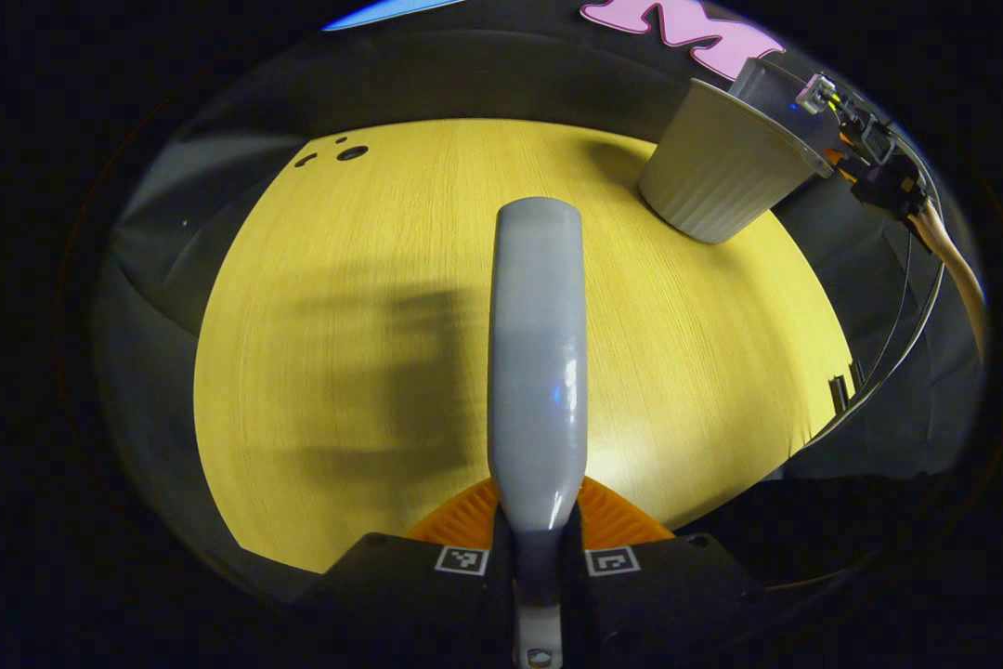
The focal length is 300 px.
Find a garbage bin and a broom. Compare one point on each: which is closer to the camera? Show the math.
Garbage bin: pixel (722, 172), depth ≈ 24.5 cm
Broom: pixel (538, 353), depth ≈ 10.6 cm
Comparison: 10.6 < 24.5
Closer to the camera: broom
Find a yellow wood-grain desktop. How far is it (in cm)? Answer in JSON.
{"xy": [336, 307], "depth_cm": 23.7}
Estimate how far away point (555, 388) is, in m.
0.10
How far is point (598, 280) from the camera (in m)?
0.31
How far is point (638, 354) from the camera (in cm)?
27.9
